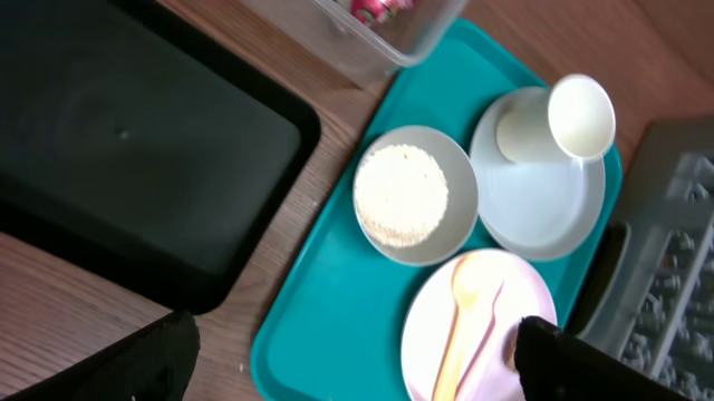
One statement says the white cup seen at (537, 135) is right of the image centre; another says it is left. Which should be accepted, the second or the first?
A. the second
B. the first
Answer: B
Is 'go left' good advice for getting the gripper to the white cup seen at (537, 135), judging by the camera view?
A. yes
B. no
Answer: B
